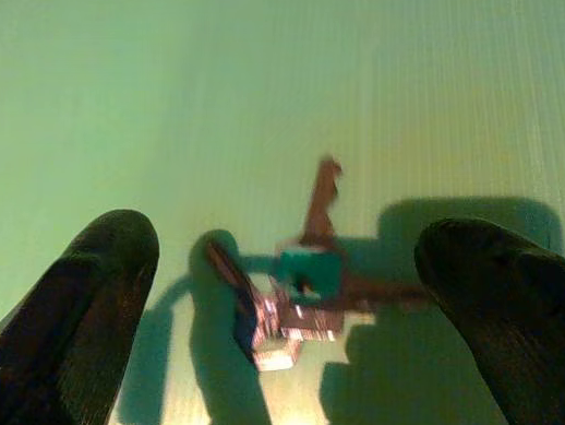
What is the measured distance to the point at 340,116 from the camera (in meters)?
0.15

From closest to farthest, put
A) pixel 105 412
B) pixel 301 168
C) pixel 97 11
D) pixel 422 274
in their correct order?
pixel 105 412
pixel 422 274
pixel 301 168
pixel 97 11

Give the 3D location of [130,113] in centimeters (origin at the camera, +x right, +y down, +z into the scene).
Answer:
(-5.8, -3.8, 16.5)

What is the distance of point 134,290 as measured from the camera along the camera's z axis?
3.43 inches

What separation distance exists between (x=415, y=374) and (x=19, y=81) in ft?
0.61

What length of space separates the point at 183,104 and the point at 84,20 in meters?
0.07

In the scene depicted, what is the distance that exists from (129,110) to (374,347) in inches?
4.75

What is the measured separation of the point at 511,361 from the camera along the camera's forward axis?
3.08 inches

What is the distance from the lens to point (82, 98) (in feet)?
0.56

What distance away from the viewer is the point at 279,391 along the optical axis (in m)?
0.12

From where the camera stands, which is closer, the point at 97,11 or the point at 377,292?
the point at 377,292

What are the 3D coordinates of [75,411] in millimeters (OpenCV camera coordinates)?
(-31, 30, 64)

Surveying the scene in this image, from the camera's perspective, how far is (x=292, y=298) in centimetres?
12.7

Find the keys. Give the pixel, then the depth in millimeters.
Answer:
(298,279), 129 millimeters

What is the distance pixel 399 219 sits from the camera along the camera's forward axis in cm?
13.5

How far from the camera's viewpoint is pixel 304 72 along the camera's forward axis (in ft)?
0.53

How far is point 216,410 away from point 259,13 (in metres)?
0.14

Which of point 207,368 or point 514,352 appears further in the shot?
point 207,368
